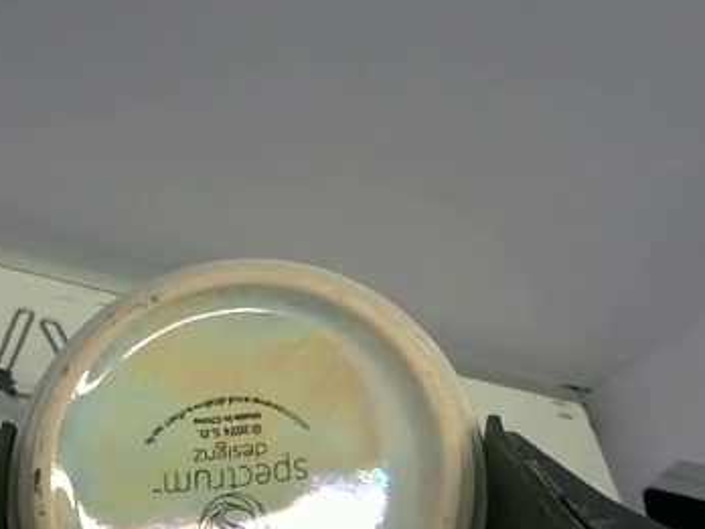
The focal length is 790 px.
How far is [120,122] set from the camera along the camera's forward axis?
671 mm

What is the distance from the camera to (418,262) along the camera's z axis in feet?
2.92

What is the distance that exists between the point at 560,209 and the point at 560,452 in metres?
0.32

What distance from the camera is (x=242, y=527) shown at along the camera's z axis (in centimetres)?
12.3

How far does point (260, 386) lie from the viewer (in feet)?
0.44

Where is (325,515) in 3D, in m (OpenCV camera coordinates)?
(-0.004, 0.041, 0.126)

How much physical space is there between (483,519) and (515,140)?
67.8 centimetres

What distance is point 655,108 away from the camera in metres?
0.78

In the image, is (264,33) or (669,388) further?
(669,388)

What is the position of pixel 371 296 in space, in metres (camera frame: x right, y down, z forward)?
(0.003, 0.006, 0.144)

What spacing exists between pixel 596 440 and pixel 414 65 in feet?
2.01

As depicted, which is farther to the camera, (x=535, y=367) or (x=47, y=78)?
(x=535, y=367)

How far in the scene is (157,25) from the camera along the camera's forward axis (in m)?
0.61

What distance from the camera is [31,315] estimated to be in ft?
2.17

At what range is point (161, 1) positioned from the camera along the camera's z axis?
23.45 inches

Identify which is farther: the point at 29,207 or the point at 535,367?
the point at 535,367

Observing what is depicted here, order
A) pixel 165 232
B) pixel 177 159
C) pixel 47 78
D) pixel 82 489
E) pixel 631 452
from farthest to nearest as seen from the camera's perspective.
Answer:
pixel 631 452, pixel 165 232, pixel 177 159, pixel 47 78, pixel 82 489

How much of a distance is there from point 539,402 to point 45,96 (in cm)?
71.0

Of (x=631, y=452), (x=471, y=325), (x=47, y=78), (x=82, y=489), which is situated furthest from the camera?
(x=631, y=452)

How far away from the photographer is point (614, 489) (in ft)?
3.34

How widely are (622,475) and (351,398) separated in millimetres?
1047

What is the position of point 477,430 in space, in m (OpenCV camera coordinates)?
(0.022, 0.029, 0.140)

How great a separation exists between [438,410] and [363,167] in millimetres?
641
